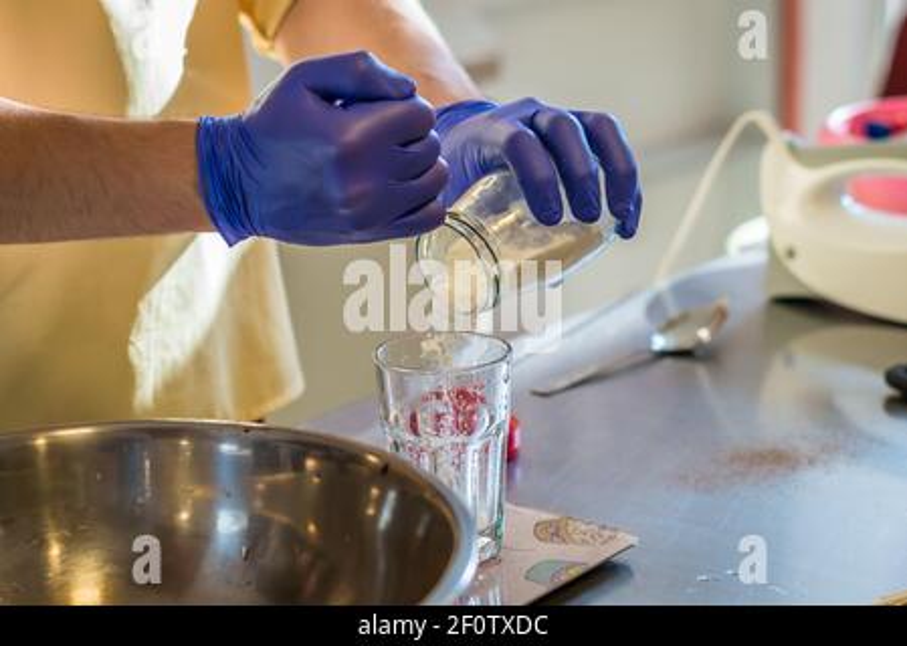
Which object has the greater depth, the clear glass tumbler at [451, 416] or the point at [150, 85]?
=> The point at [150, 85].
The blue nitrile glove at [326, 158] — depth?
=> 1.26 meters.
How far from the camera would you say the glass jar at [504, 247] is?
=> 1.38 meters.
Quick check: how far is the clear glass tumbler at [451, 416] from the blue nitrile glove at [326, 158]?
=> 0.18 meters.
What distance is there between the point at [384, 83] and the glass jar at [504, 247]?
=> 0.16 meters.
